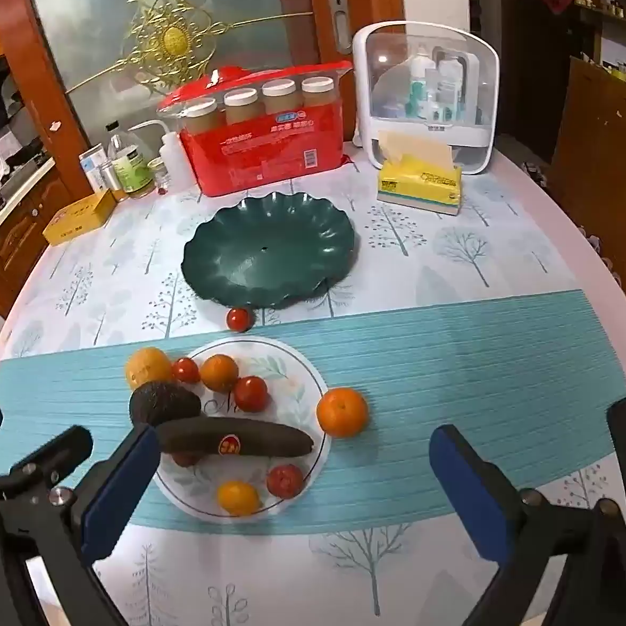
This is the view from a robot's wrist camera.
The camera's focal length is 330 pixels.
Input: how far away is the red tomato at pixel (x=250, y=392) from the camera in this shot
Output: 30.5 centimetres
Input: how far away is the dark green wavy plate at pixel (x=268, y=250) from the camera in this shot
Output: 44.6 centimetres
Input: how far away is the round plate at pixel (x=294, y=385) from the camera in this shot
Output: 33.0 centimetres
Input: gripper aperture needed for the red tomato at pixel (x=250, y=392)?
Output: 3.4 centimetres
